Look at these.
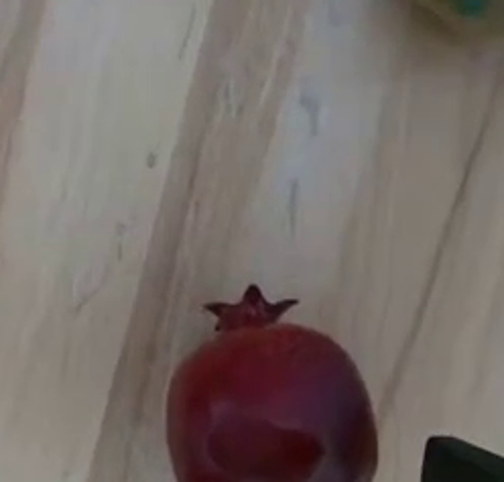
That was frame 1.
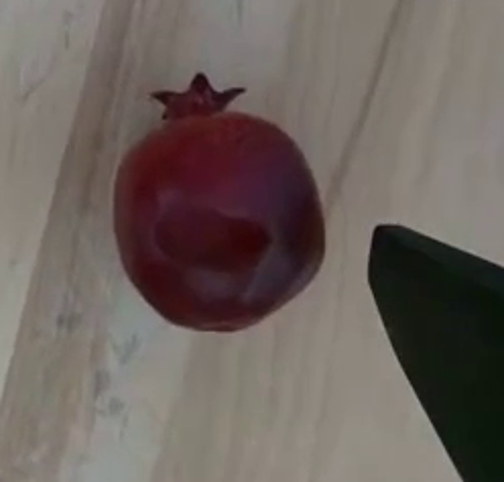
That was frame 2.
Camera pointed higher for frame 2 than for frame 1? No.
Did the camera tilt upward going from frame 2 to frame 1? Yes.
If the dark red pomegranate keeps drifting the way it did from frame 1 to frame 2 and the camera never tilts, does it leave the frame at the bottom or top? Top.
